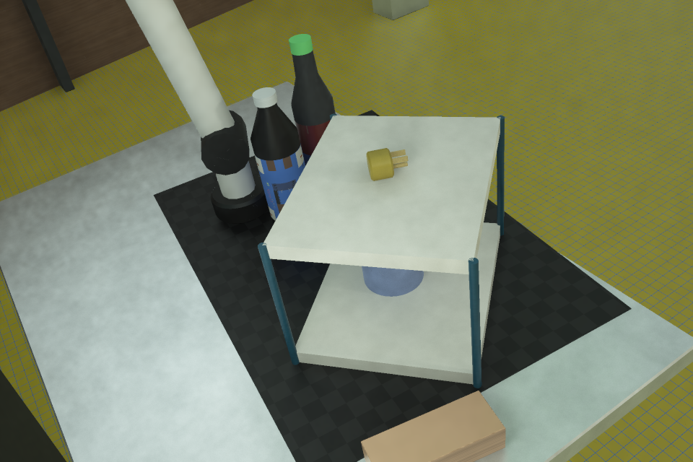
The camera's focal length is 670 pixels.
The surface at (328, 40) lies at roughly 318.8 cm from the camera.
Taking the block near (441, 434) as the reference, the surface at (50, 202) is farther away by 47.8 cm.
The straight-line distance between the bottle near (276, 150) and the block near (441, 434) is 42.0 cm.
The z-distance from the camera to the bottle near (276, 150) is 86.6 cm.
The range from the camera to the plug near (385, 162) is 69.2 cm.
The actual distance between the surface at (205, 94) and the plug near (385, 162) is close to 30.4 cm.
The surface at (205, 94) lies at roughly 87.0 cm from the camera.
